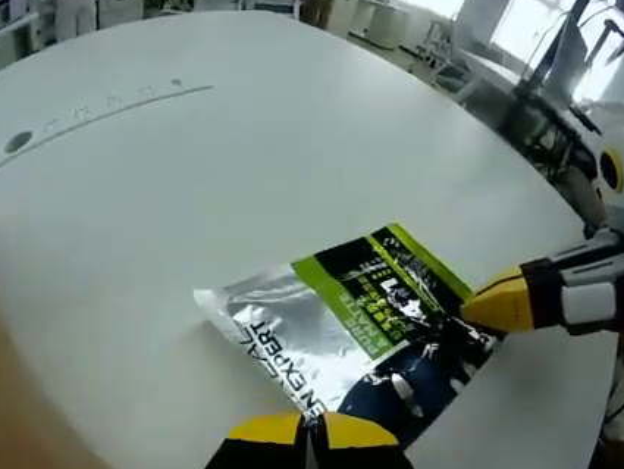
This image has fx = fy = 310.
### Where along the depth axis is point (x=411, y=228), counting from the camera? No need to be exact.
around 0.24 m

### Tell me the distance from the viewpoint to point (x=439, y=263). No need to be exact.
around 0.20 m

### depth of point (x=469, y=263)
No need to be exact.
around 0.23 m

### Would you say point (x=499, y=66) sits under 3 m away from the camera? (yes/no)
yes

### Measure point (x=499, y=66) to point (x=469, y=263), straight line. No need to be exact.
around 2.41 m

